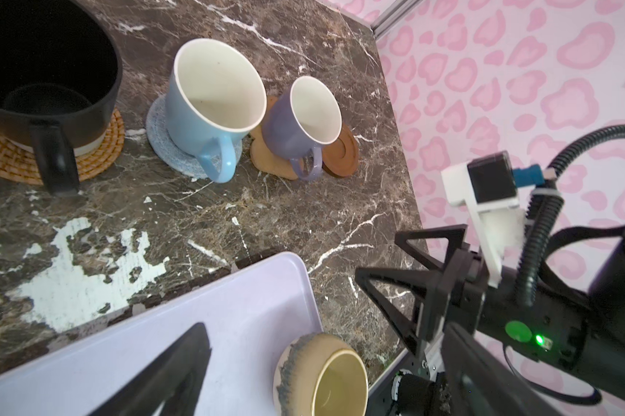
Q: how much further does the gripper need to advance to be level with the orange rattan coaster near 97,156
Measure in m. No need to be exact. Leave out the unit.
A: 0.17
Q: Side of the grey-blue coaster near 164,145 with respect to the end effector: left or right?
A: left
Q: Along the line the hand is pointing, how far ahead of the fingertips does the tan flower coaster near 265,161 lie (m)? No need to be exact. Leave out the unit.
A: 0.28
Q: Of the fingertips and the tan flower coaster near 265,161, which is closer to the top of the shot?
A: the tan flower coaster near 265,161
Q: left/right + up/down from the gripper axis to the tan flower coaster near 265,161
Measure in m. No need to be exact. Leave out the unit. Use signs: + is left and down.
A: [+0.08, +0.03]
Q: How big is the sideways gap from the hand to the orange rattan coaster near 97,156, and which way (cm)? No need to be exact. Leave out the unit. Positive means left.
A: +22
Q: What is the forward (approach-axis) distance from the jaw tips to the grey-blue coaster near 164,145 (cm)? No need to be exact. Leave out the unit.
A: 21
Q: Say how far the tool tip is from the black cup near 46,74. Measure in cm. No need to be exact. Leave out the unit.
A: 31
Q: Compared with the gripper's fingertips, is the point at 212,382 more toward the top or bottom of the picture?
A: bottom
